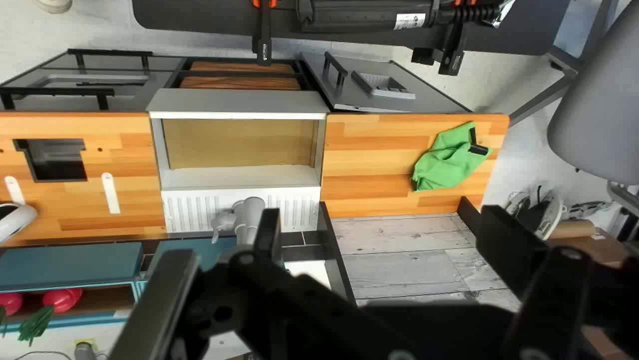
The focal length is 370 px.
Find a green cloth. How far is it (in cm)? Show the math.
Pixel: (449, 163)
Edge pixels: (413, 188), (469, 141)
Span in pixels = √((469 - 413)² + (188 - 141)²) = 73 px
Physical span ≈ 15.2 cm
Depth = focal length × physical span / span in pixels = 370 × 15.2 / 73 = 77.0 cm
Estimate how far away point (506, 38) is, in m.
0.59
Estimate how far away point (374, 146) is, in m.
0.75
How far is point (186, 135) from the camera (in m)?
0.76
